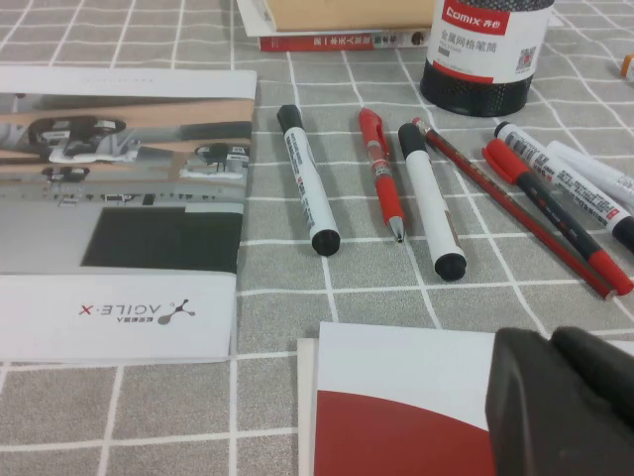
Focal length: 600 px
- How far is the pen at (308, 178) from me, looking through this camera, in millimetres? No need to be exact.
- around 360mm
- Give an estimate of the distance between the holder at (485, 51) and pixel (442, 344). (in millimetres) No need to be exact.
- around 236mm
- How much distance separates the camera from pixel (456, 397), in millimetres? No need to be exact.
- around 249mm
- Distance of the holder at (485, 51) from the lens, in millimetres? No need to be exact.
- around 414mm
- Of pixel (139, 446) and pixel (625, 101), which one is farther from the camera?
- pixel (625, 101)
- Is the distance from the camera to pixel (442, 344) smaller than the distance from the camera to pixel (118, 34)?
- yes
